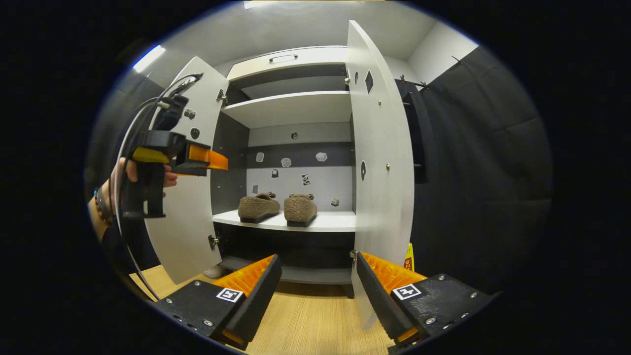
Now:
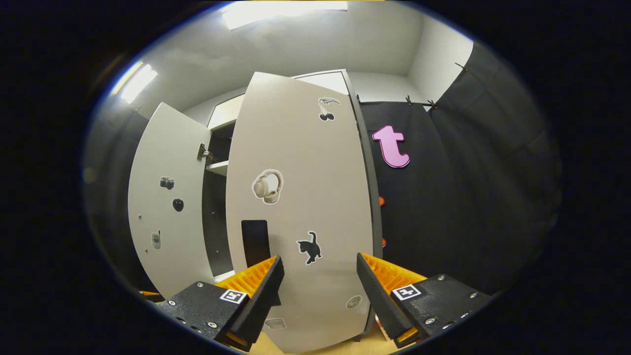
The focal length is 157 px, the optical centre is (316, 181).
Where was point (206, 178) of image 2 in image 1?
[220, 117]
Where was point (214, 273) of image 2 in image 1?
[213, 212]
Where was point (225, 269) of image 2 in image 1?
[223, 209]
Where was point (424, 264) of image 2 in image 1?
hidden
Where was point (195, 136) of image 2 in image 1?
[217, 84]
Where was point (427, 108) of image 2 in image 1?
[419, 88]
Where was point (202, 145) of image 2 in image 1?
[221, 90]
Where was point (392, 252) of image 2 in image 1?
hidden
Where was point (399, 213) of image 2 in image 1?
hidden
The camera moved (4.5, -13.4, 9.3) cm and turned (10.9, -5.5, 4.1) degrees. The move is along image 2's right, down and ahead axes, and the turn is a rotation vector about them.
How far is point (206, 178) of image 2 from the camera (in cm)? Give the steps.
Same point in image 1: (220, 117)
Lens distortion: too large to triangulate
Estimated depth ≈ 42.6 cm
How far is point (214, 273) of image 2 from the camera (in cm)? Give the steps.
Same point in image 1: (213, 212)
Lens distortion: too large to triangulate
Estimated depth ≈ 34.5 cm
